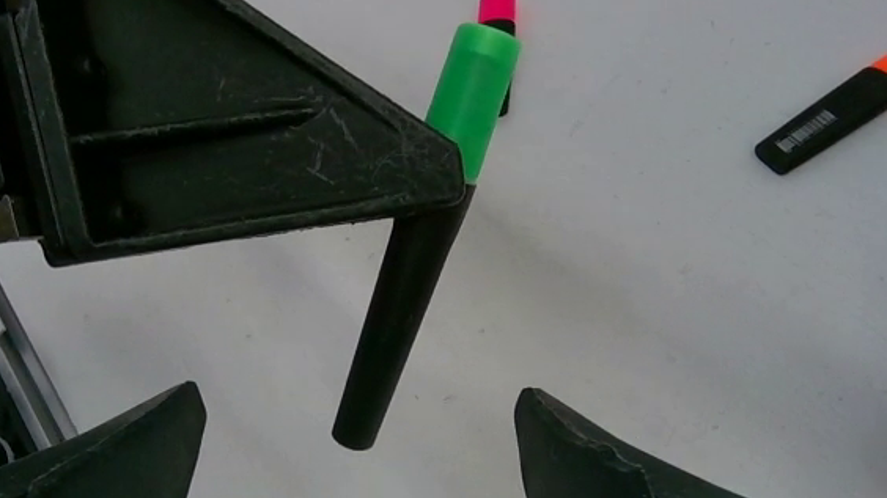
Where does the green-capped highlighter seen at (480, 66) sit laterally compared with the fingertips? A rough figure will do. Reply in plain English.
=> Just about 26 millimeters to the right.
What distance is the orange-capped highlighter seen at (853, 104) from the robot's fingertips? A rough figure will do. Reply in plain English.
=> approx 354 millimeters
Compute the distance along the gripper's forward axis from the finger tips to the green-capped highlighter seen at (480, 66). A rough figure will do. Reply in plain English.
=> Around 44 millimeters forward.
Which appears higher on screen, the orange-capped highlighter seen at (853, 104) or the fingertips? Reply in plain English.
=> The orange-capped highlighter seen at (853, 104) is higher in the camera image.
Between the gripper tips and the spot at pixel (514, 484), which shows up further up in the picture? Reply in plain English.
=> The gripper tips are further up in the picture.
